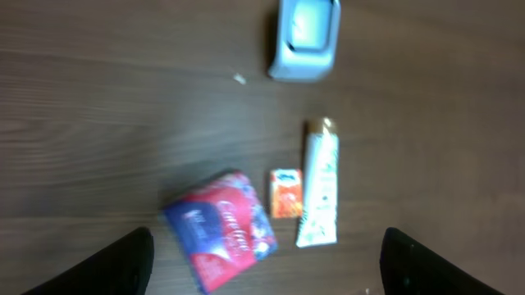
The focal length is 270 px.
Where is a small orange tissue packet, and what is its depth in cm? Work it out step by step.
Pixel: (285, 177)
Endpoints: (286, 170), (286, 217)
Size in pixels = 217 - 170 = 47 px
True size ≈ 7.5 cm
Depth = focal length · true size / size in pixels = 270 · 7.5 / 47 = 43.1 cm
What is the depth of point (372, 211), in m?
0.51
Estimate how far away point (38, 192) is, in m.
0.34
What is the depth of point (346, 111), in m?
0.49
